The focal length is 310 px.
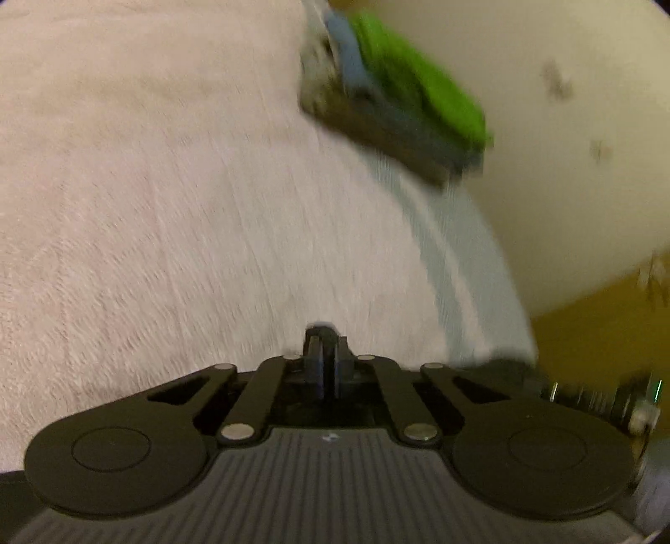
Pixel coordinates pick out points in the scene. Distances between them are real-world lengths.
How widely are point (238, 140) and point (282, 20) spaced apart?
1.107ft

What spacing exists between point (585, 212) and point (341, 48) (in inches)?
40.42

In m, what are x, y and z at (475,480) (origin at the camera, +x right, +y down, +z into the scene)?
(0.026, 0.039, 0.042)

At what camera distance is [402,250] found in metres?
0.320

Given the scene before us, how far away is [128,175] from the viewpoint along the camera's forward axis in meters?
0.178

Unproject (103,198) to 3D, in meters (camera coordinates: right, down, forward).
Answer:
(-0.147, -0.043, 0.161)

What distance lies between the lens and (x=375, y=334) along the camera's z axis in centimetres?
24.6

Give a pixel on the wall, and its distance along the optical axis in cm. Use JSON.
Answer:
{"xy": [565, 188], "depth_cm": 87.7}

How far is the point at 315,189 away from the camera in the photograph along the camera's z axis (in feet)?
0.931

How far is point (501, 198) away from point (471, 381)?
1.221m

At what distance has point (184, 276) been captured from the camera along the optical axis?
0.580 ft

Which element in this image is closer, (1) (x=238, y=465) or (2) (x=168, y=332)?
(1) (x=238, y=465)

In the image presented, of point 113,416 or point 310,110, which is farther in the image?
point 310,110

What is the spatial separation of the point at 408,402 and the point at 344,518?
0.039 meters

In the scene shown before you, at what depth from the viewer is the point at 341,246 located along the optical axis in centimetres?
26.8

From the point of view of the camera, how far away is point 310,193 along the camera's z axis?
276 mm

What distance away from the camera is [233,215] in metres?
0.218

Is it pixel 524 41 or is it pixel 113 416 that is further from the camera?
pixel 524 41
